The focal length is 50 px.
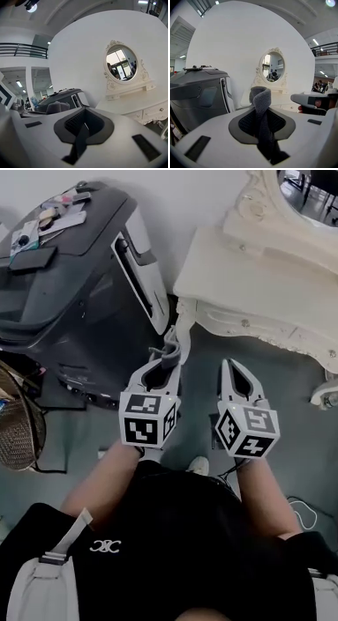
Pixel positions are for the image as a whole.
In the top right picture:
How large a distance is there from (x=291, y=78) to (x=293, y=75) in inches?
3.68

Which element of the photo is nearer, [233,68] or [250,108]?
[250,108]

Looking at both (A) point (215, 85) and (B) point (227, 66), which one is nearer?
(A) point (215, 85)

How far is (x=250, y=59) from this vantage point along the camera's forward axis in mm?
762

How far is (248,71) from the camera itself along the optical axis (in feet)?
2.643

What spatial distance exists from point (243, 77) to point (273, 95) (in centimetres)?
57.6

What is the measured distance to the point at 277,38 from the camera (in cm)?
67.6

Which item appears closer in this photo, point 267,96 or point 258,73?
point 267,96

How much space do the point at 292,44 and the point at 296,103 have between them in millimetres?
1200

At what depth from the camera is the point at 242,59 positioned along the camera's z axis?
2.467ft

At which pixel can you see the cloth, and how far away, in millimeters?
[260,98], 91 millimeters

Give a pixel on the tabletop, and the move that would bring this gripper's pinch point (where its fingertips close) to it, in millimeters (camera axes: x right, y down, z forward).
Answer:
(245, 97), offset (-131, 117, 496)

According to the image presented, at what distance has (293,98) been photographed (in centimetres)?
12.3

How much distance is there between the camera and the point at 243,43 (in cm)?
68.8

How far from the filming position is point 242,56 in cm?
74.0

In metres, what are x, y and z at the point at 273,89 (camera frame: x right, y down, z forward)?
(0.366, 0.102, 0.869)

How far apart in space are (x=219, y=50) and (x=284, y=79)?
1.322 m

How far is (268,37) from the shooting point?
0.672 m

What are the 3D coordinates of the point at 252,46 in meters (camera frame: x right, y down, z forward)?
(-0.045, -0.629, 0.708)
